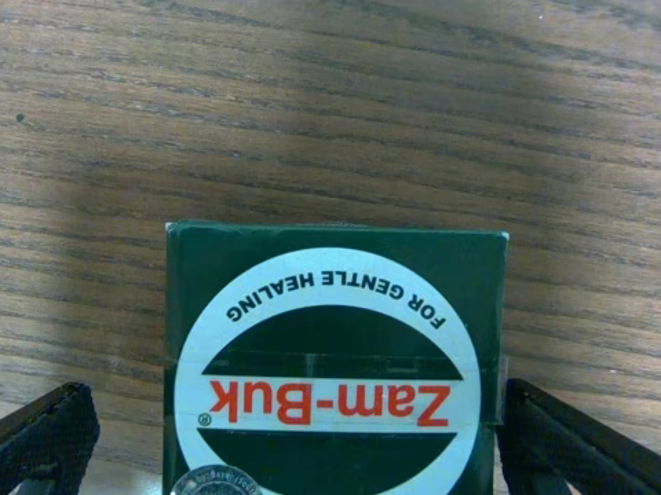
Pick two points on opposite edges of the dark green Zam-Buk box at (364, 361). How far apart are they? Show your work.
Physical size ≈ 5.9 cm
Endpoints: (168, 357), (498, 364)
Size in the image = √((498 − 168)² + (364 − 357)²) = 330 px
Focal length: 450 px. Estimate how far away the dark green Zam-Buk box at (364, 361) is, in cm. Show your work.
Depth = focal length × physical size / size in the image = 450 × 5.9 / 330 = 8.0 cm
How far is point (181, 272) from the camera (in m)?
0.08
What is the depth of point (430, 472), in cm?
8.0
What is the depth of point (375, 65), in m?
0.11
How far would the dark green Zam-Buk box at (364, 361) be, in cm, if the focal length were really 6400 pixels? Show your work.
Depth = focal length × physical size / size in the image = 6400 × 5.9 / 330 = 114.4 cm
